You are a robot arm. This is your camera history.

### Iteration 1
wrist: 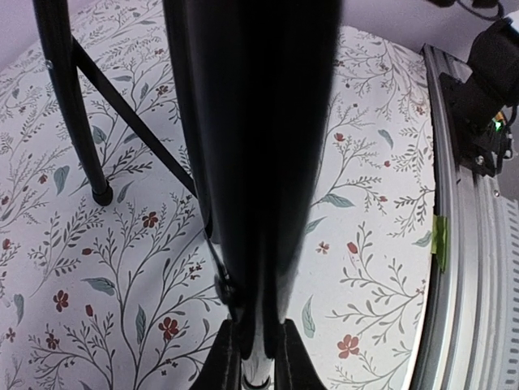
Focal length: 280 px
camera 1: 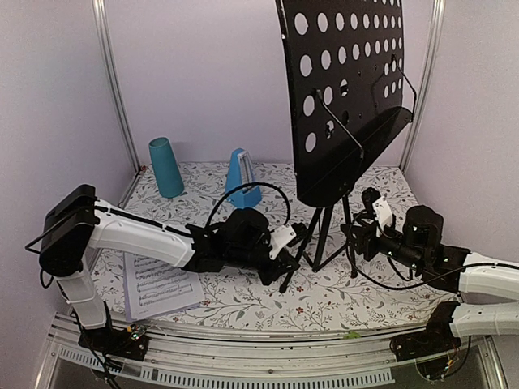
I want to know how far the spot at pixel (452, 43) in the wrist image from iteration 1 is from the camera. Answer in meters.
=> ~0.40m

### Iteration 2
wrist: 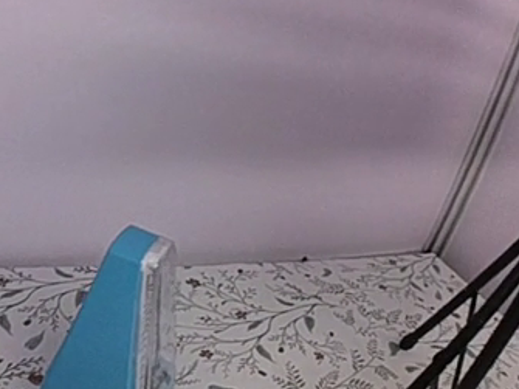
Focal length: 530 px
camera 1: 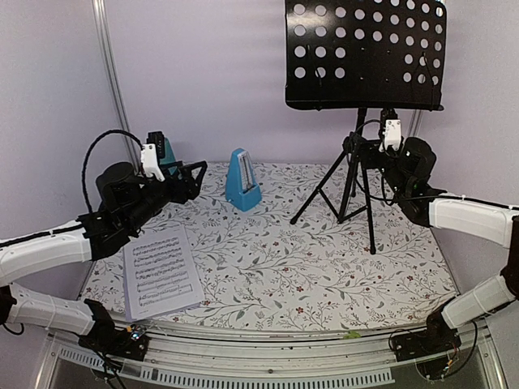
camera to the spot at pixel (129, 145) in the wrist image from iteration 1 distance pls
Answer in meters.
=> ~0.25m
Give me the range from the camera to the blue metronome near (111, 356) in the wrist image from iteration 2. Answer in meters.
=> ~0.36m
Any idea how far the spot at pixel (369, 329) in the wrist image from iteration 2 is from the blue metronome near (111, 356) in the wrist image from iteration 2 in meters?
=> ~0.41m
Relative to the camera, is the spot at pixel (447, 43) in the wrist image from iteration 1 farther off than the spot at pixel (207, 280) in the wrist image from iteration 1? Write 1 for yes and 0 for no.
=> 1
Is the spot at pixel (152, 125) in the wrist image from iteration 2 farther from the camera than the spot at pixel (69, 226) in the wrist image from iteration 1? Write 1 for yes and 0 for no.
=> 1
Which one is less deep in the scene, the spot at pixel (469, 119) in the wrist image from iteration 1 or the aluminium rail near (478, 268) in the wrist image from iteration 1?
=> The aluminium rail near (478, 268) in the wrist image from iteration 1
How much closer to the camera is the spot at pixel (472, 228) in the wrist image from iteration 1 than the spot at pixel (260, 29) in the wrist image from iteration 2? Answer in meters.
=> 0.35m
